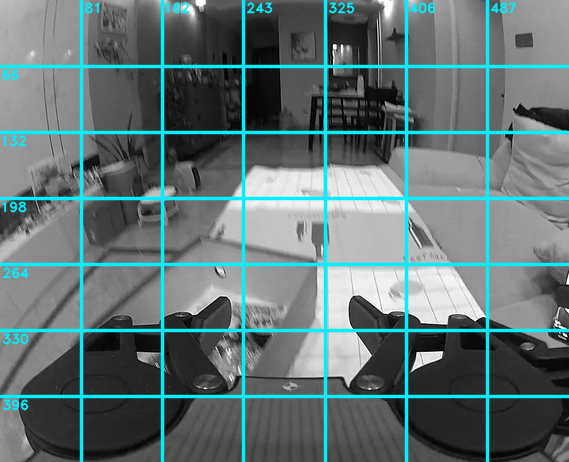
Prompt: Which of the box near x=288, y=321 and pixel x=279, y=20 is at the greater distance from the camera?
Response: Pixel x=279, y=20

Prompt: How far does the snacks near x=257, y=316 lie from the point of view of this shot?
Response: Around 15 inches

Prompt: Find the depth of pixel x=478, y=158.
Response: Around 44 inches

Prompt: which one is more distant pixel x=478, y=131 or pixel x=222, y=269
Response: Pixel x=478, y=131

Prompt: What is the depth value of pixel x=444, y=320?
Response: Around 16 inches

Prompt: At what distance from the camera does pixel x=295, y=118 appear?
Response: Around 190 inches

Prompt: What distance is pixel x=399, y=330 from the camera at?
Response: Around 3 inches

